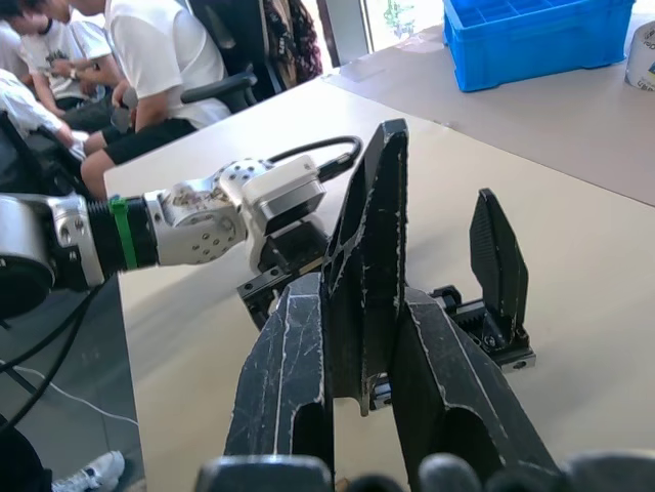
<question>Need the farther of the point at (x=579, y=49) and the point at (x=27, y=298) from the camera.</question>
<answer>the point at (x=579, y=49)</answer>
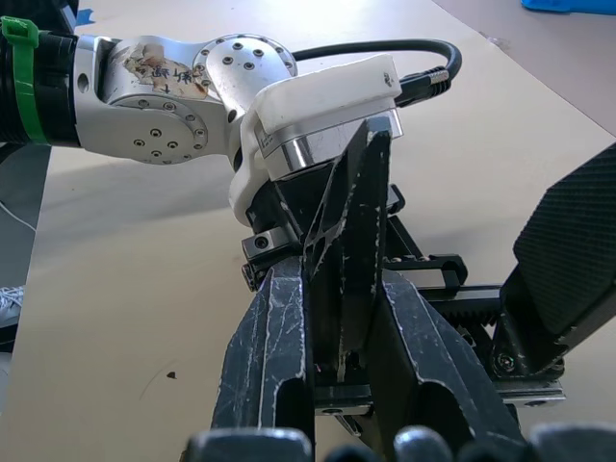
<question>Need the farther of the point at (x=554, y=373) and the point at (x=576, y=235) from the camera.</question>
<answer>the point at (x=554, y=373)</answer>
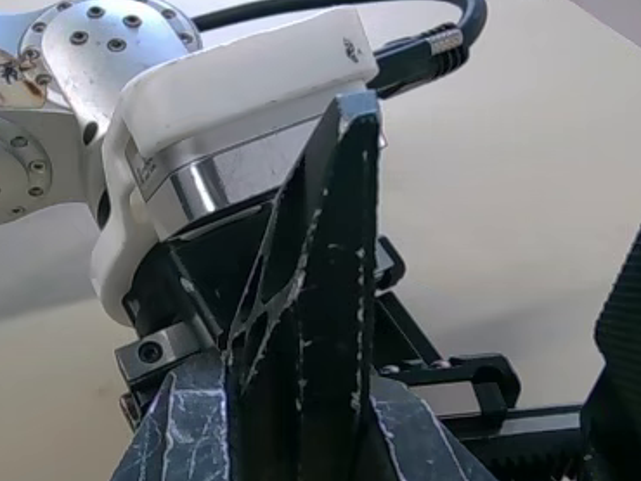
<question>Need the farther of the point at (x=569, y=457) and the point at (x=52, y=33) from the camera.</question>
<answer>the point at (x=52, y=33)</answer>
